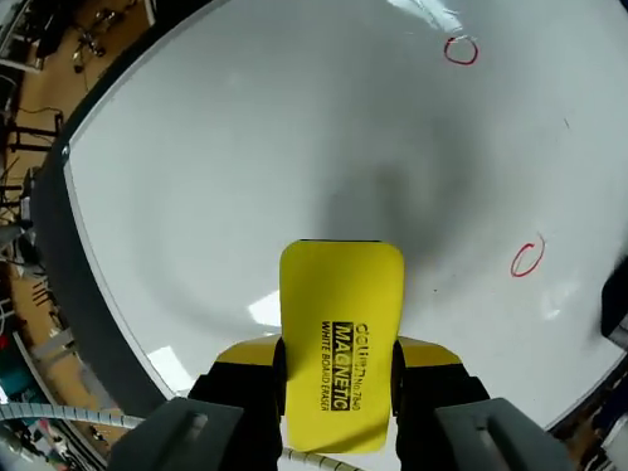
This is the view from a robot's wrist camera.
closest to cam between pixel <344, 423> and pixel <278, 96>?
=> Pixel <344, 423>.
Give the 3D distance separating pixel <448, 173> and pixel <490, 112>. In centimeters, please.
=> 6 cm.
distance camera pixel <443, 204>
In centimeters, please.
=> 16 cm.
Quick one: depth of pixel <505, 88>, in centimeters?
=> 14 cm.
